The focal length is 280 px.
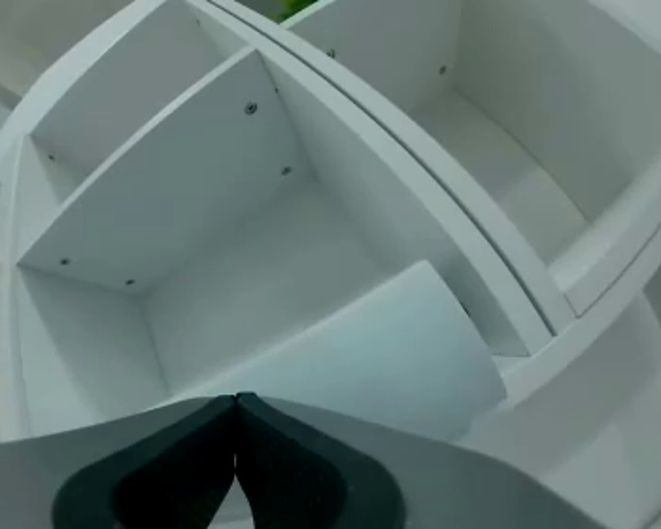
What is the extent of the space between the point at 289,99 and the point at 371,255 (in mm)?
222

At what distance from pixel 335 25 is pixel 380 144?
18.0 centimetres

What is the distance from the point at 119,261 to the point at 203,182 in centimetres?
17.9

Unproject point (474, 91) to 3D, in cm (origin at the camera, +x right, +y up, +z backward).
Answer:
(24.0, 26.0, -41.3)

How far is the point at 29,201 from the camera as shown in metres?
0.267

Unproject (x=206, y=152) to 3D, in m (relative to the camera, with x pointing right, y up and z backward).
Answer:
(-0.132, 0.128, -0.283)

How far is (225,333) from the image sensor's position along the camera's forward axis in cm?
39.9

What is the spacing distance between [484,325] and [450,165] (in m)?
0.094

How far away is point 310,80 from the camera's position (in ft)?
0.647

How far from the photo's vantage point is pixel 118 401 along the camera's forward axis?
0.924 feet

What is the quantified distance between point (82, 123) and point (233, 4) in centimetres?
37.2

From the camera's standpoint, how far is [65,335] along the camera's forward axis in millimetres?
248

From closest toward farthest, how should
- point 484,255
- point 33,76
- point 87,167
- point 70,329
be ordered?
1. point 484,255
2. point 70,329
3. point 87,167
4. point 33,76

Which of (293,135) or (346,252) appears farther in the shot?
(346,252)

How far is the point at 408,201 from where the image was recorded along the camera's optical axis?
18.0 cm

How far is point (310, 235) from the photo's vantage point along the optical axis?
0.418 metres

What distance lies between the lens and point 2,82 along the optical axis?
1.291 m

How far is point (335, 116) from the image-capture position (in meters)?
0.190

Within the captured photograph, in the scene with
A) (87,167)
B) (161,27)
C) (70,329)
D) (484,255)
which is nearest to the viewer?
(484,255)

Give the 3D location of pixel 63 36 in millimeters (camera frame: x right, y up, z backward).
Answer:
(-2658, 2574, -1659)

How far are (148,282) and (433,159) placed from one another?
0.453 m

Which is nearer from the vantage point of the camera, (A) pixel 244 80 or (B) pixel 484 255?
(B) pixel 484 255

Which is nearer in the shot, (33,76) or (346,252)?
(346,252)
